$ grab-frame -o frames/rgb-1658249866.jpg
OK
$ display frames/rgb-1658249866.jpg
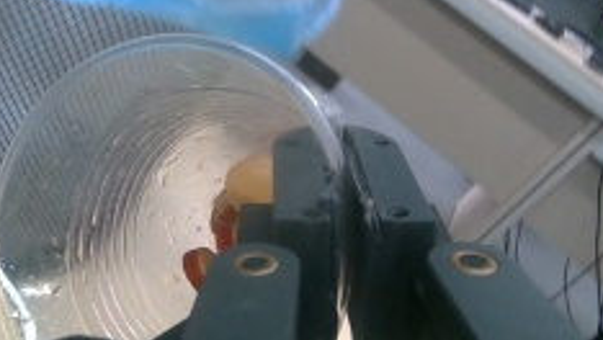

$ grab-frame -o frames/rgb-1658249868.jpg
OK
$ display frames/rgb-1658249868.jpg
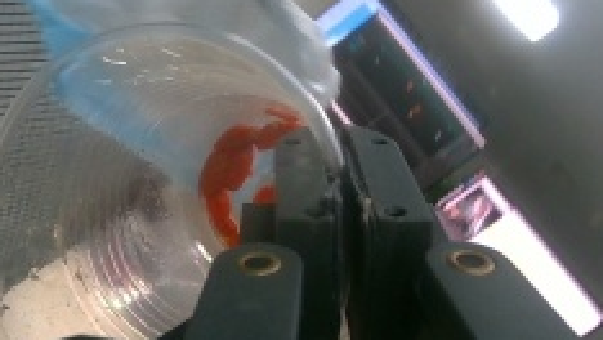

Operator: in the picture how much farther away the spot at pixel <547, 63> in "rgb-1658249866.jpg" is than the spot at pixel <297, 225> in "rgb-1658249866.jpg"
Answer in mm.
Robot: 1276 millimetres
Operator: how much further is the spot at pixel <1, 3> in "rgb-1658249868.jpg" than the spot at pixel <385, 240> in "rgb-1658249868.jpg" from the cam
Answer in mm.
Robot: 112 millimetres
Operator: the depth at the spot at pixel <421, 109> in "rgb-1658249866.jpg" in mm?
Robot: 1535 millimetres
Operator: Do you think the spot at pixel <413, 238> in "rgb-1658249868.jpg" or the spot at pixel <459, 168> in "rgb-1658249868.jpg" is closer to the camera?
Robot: The spot at pixel <413, 238> in "rgb-1658249868.jpg"
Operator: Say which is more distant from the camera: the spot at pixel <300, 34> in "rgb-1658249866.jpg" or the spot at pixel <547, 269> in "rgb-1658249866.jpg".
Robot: The spot at pixel <547, 269> in "rgb-1658249866.jpg"
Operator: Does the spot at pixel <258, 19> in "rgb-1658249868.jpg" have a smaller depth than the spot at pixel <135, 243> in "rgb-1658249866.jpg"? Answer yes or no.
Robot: No
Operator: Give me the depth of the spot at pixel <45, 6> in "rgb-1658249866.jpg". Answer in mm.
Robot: 194 millimetres
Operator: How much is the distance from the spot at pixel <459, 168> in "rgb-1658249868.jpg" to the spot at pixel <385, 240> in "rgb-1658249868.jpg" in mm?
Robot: 1858 millimetres
